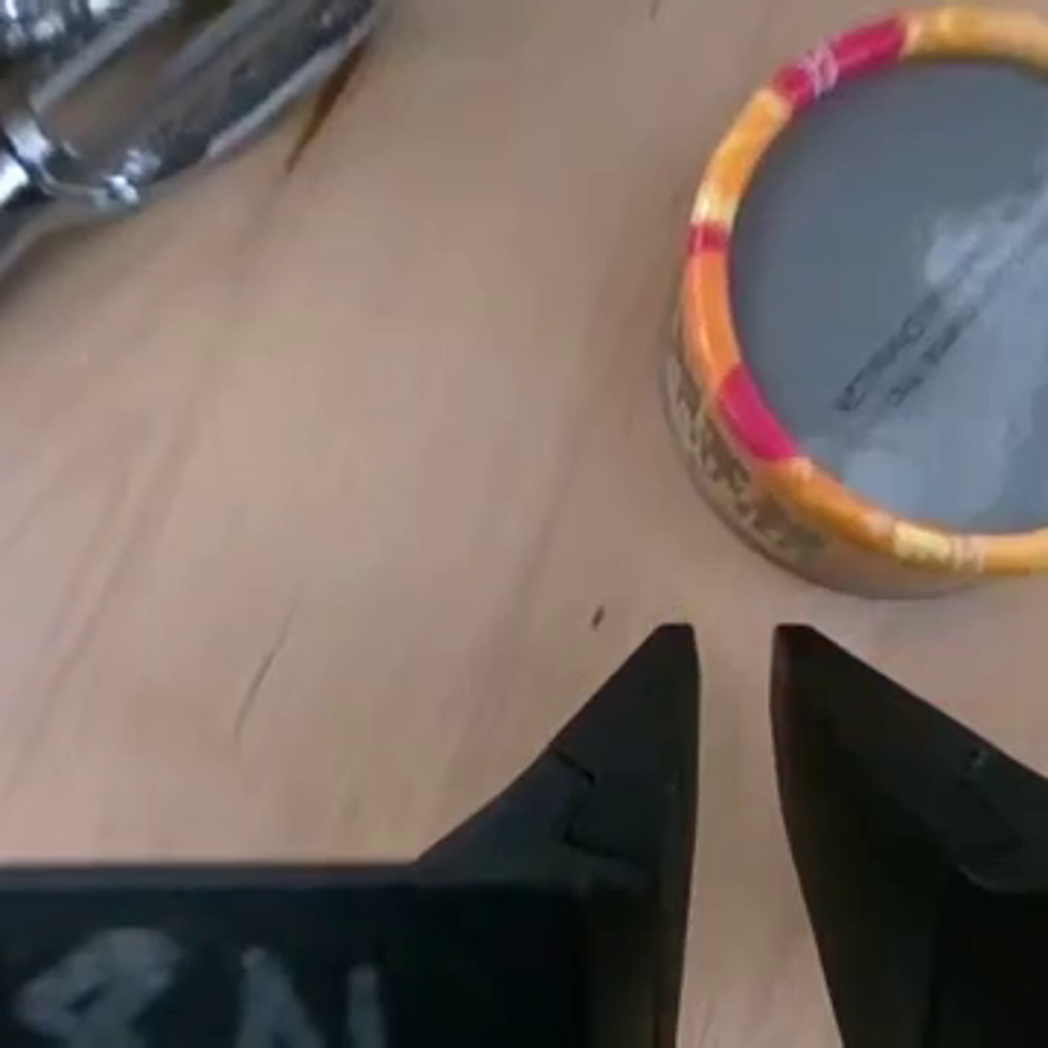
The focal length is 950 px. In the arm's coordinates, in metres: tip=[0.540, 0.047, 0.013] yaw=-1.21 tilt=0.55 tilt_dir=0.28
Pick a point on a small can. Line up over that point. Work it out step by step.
Small can: at (965, 362)
Where the gripper would land: (725, 687)
Offset right in the picture ≈ 0.023 m
Offset up in the picture ≈ 0.034 m
Picture right, in the arm's axes = (cos(yaw), sin(yaw)) = (cos(-1.21), sin(-1.21)) = (0.353, -0.936)
Picture up, in the arm's axes = (-sin(yaw), cos(yaw)) = (0.936, 0.353)
Move = offset right × picture right + offset up × picture up = 0.023 × (0.353, -0.936) + 0.034 × (0.936, 0.353) = (0.040, -0.010) m
Target = tip + move = (0.540, 0.047) + (0.040, -0.010) = (0.580, 0.037) m
Length of the move = √(0.040² + (-0.010)²) = 0.041 m
Lined up to begin with (within 0.02 m)? 0.041 ≥ 0.02, so no
